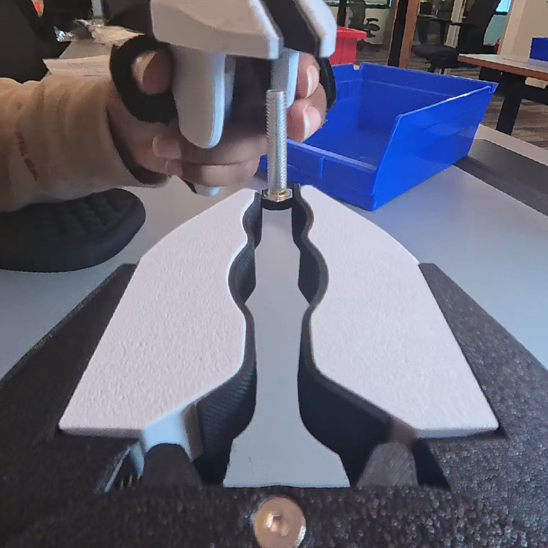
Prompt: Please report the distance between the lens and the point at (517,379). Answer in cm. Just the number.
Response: 7.3

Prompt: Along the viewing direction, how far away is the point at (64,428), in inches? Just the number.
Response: 2.7

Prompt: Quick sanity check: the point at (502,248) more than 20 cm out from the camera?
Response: yes

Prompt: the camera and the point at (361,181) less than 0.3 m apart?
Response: no

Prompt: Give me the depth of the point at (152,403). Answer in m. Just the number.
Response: 0.070

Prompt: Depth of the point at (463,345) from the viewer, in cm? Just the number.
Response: 7.8

